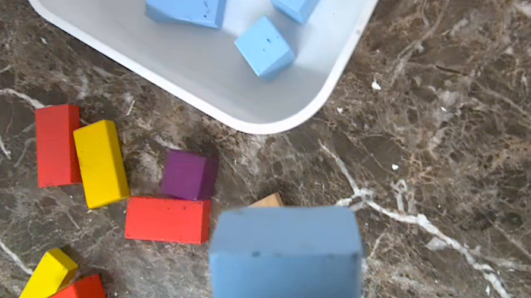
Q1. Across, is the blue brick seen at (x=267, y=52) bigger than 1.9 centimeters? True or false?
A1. True

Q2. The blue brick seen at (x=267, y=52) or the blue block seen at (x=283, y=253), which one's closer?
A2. blue block

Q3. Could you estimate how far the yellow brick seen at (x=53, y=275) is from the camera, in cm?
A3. 30.8

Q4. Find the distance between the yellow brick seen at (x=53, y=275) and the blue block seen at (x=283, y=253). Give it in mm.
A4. 311

